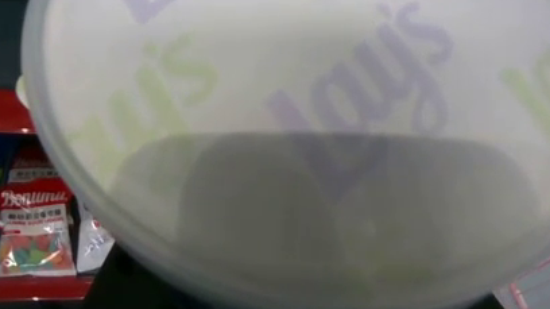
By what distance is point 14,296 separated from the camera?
0.687 meters

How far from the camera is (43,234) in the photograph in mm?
710

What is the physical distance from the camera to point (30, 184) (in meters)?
0.751

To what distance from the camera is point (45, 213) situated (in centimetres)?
71.9

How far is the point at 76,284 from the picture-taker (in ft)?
2.328

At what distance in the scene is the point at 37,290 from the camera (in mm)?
693

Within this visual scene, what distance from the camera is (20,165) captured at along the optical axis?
795 millimetres
